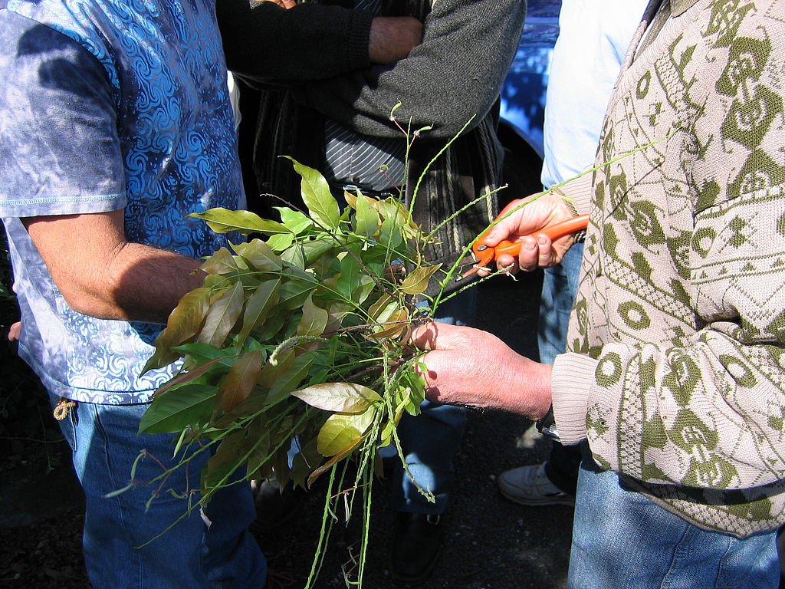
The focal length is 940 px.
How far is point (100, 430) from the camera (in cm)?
112.5
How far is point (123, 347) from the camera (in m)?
1.102
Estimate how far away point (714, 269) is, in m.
0.884
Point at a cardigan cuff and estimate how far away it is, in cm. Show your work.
Pixel: (571, 394)
Edge pixels: (568, 445), (573, 353)
Span in the image = sqrt((573 - 568)^2 + (445 - 353)^2) = 92 px
Physical span: about 9.5 cm
Depth = focal length * physical span / span in the image = 940 * 9.5 / 92 = 97.1 cm
